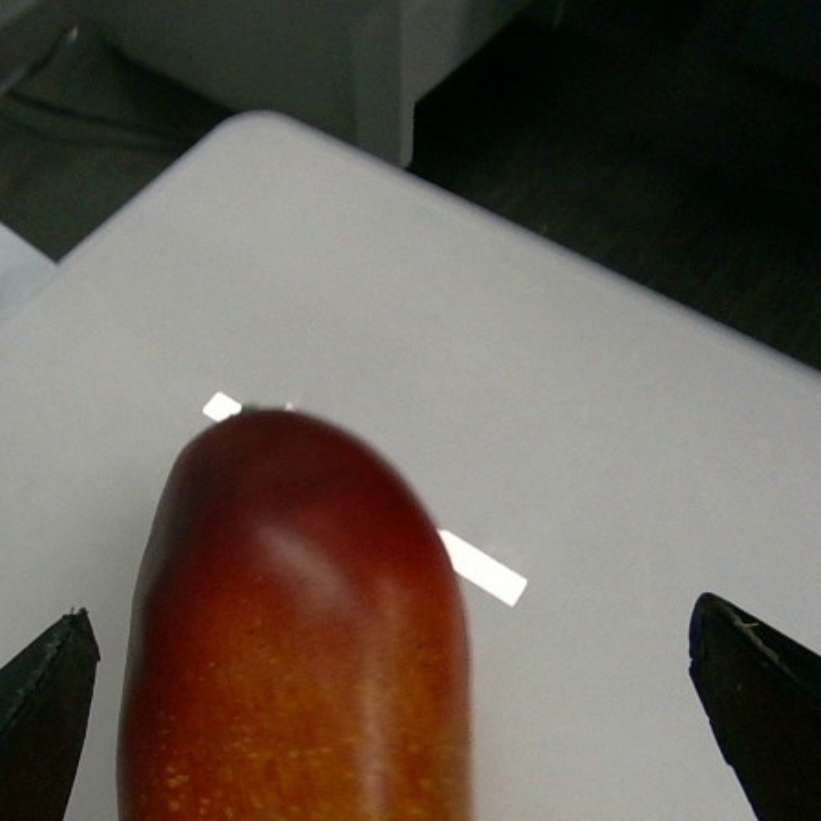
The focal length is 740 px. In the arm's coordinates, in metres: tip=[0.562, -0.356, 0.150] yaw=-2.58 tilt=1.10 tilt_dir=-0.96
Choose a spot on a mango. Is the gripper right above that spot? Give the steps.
Mango: pixel (297, 661)
Where the gripper would land: (392, 654)
Gap right in the image ≈ -0.014 m
Gap up in the image ≈ -0.002 m
Image right, in the arm's axes = (cos(yaw), sin(yaw)) = (cos(-2.58), sin(-2.58)) = (-0.846, -0.533)
Image up, in the arm's axes = (-sin(yaw), cos(yaw)) = (0.533, -0.846)
Move = gap right × image right + gap up × image up = -0.014 × (-0.846, -0.533) + (-0.002) × (0.533, -0.846) = (0.011, 0.009) m
New position = tip + move = (0.562, -0.356) + (0.011, 0.009) = (0.573, -0.347) m
Length of the move = √(0.011² + 0.009²) = 0.014 m
Lined up (within 0.02 m)? 0.014 < 0.02, so yes
